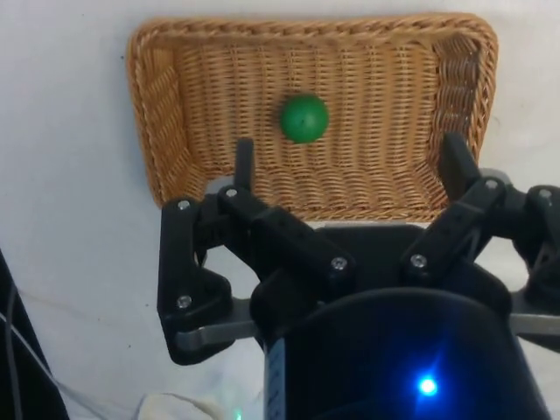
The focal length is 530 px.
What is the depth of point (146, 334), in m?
0.72
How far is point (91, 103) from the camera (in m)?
0.51
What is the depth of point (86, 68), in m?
0.49
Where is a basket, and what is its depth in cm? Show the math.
Position in the image: (401, 80)
Endpoints: (138, 123), (488, 116)
Span in the image = sqrt((488 - 138)^2 + (123 - 116)^2) = 350 px
True span: about 29.6 cm
Distance = focal length * true span / span in the image = 530 * 29.6 / 350 = 44.8 cm
